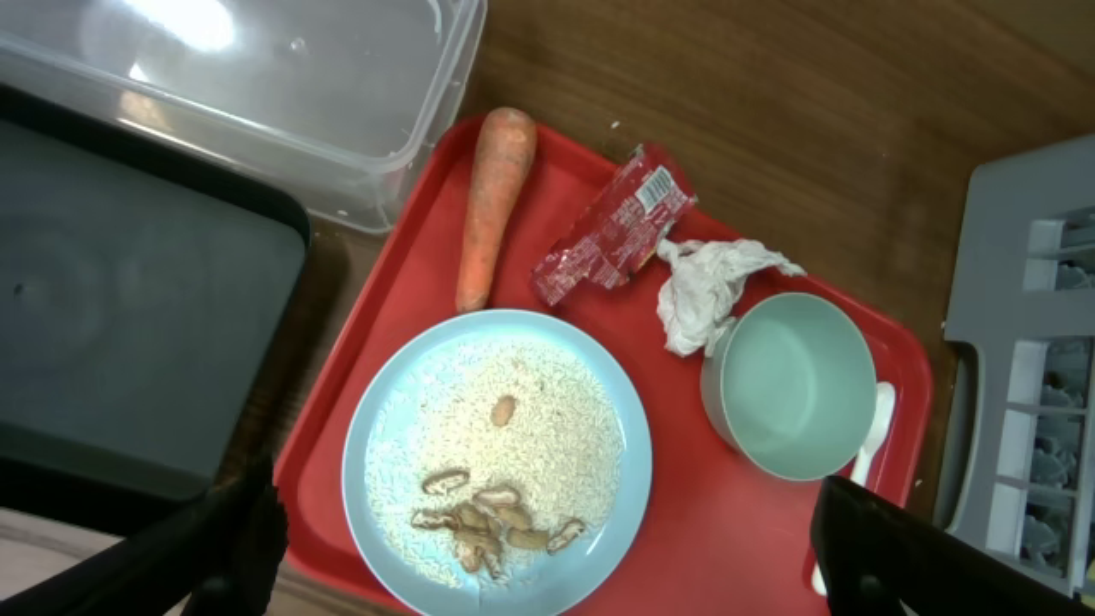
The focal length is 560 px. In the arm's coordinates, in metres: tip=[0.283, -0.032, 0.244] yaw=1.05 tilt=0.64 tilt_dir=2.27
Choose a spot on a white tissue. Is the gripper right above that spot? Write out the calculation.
White tissue: at (712, 266)
Going straight down, the gripper lands at: (443, 420)
Error right in the image ≈ 0.170 m
Error up in the image ≈ 0.100 m
Image right, in the arm's axes = (cos(yaw), sin(yaw)) = (cos(1.05), sin(1.05)) = (0.498, 0.867)
Image up, in the arm's axes = (-sin(yaw), cos(yaw)) = (-0.867, 0.498)
Move = error right × image right + error up × image up = 0.170 × (0.498, 0.867) + 0.100 × (-0.867, 0.498) = (-0.002, 0.197) m
New position = tip + move = (0.283, -0.032) + (-0.002, 0.197) = (0.281, 0.165) m
Length of the move = √((-0.002)² + 0.197²) = 0.197 m
Lined up (within 0.02 m)? 0.197 ≥ 0.02, so no
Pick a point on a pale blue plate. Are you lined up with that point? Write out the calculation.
Pale blue plate: at (575, 570)
Going straight down, the gripper lands at: (443, 420)
Error right in the image ≈ 0.083 m
Error up in the image ≈ -0.092 m
Image right, in the arm's axes = (cos(yaw), sin(yaw)) = (cos(1.05), sin(1.05)) = (0.498, 0.867)
Image up, in the arm's axes = (-sin(yaw), cos(yaw)) = (-0.867, 0.498)
Move = error right × image right + error up × image up = 0.083 × (0.498, 0.867) + (-0.092) × (-0.867, 0.498) = (0.121, 0.026) m
New position = tip + move = (0.283, -0.032) + (0.121, 0.026) = (0.404, -0.006) m
Length of the move = √(0.121² + 0.026²) = 0.124 m
Lined up (within 0.02 m)? 0.124 ≥ 0.02, so no
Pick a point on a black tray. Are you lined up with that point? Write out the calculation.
Black tray: at (154, 245)
Going straight down, the gripper lands at: (443, 420)
Error right in the image ≈ -0.164 m
Error up in the image ≈ 0.096 m
Image right, in the arm's axes = (cos(yaw), sin(yaw)) = (cos(1.05), sin(1.05)) = (0.498, 0.867)
Image up, in the arm's axes = (-sin(yaw), cos(yaw)) = (-0.867, 0.498)
Move = error right × image right + error up × image up = -0.164 × (0.498, 0.867) + 0.096 × (-0.867, 0.498) = (-0.165, -0.094) m
New position = tip + move = (0.283, -0.032) + (-0.165, -0.094) = (0.118, -0.126) m
Length of the move = √((-0.165)² + (-0.094)²) = 0.190 m
Lined up (within 0.02 m)? 0.190 ≥ 0.02, so no
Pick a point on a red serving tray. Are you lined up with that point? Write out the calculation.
Red serving tray: at (721, 556)
Going straight down, the gripper lands at: (443, 420)
Error right in the image ≈ 0.190 m
Error up in the image ≈ -0.094 m
Image right, in the arm's axes = (cos(yaw), sin(yaw)) = (cos(1.05), sin(1.05)) = (0.498, 0.867)
Image up, in the arm's axes = (-sin(yaw), cos(yaw)) = (-0.867, 0.498)
Move = error right × image right + error up × image up = 0.190 × (0.498, 0.867) + (-0.094) × (-0.867, 0.498) = (0.176, 0.118) m
New position = tip + move = (0.283, -0.032) + (0.176, 0.118) = (0.459, 0.086) m
Length of the move = √(0.176² + 0.118²) = 0.212 m
Lined up (within 0.02 m)? 0.212 ≥ 0.02, so no
